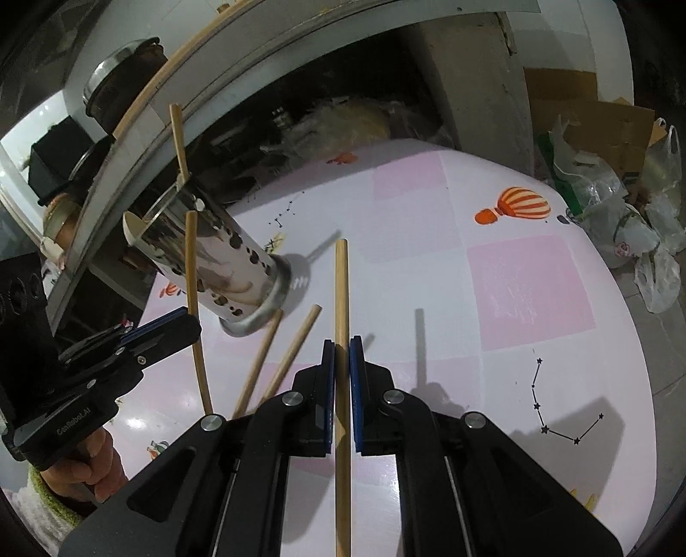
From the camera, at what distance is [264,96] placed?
63.5cm

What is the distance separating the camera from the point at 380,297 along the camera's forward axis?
0.767 feet

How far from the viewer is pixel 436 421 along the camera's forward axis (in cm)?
6.9

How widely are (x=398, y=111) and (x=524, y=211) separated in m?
0.385

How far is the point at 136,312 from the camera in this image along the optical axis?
108.9 cm

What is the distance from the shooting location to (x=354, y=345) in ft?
0.367

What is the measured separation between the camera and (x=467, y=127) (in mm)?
307

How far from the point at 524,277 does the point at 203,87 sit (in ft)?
1.387

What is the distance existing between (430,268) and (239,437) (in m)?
0.204

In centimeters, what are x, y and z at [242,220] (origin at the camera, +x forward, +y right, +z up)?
(45.4, -18.0, 11.7)

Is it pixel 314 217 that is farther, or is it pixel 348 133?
pixel 348 133

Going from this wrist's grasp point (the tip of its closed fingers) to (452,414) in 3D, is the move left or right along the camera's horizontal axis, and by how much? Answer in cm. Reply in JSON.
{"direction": "right", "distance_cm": 7.5}

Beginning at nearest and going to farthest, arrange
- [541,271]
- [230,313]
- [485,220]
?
[541,271] < [485,220] < [230,313]

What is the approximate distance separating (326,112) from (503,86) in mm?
314

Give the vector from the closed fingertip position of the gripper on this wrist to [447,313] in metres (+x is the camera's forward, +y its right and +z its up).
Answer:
(0.065, 0.084, 0.012)

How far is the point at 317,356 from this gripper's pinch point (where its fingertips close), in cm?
10.7

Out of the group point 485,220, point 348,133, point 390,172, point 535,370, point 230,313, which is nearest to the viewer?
point 535,370

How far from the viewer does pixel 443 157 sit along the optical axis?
1.010 ft

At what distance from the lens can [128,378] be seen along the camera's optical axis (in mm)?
93

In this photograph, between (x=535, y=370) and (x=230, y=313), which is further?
(x=230, y=313)

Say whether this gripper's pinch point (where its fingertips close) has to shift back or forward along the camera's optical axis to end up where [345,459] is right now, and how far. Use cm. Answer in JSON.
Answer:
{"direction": "back", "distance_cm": 3.0}

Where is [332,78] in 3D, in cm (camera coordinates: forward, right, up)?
(59.1, -2.2, 59.1)

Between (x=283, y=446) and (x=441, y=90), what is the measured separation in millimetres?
436

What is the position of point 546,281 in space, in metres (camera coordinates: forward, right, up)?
(0.164, 0.165, 0.001)

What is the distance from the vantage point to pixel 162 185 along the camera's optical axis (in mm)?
1032

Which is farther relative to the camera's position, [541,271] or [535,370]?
[541,271]

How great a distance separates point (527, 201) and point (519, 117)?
18.8 cm
